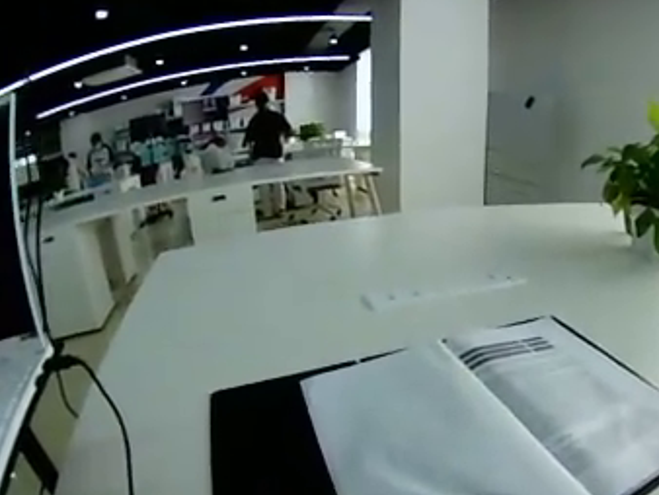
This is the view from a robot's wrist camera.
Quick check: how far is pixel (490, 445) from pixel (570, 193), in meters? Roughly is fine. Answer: Approx. 3.2 m
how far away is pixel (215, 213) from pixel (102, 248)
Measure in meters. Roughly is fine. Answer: Approx. 1.2 m
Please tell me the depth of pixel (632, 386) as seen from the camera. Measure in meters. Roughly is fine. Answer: Approx. 0.3 m
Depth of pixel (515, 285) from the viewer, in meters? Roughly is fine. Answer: Approx. 0.7 m
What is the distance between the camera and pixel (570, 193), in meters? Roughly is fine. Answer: Approx. 2.9 m
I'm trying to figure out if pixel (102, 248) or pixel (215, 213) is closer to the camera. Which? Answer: Pixel (215, 213)
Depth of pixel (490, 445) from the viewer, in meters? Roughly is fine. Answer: Approx. 0.3 m
